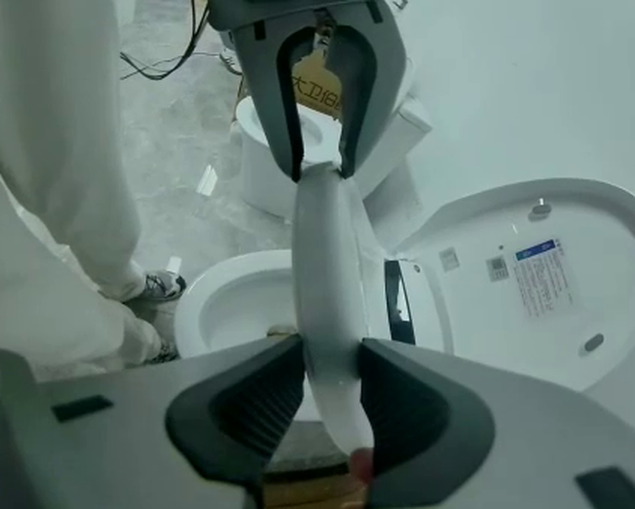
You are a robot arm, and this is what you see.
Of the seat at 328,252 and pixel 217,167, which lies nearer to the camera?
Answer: the seat at 328,252
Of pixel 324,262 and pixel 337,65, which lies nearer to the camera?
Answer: pixel 324,262
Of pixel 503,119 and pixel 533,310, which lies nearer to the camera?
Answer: pixel 533,310
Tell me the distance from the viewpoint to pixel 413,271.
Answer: ~54.4 cm
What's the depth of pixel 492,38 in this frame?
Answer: ~49.1 cm
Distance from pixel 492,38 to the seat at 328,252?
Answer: ~111.7 cm
